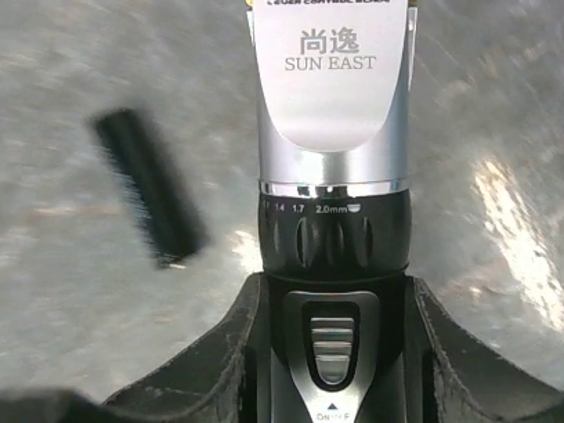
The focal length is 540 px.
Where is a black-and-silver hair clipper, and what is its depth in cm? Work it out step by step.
Pixel: (331, 20)
Opposite edges: (261, 251), (407, 251)
Apparent size = 407 - 261 = 146 px
Real size ~ 3.6 cm
Depth = focal length * real size / apparent size = 540 * 3.6 / 146 = 13.3 cm
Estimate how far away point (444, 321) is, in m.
0.11
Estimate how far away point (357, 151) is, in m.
0.12
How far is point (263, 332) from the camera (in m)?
0.10
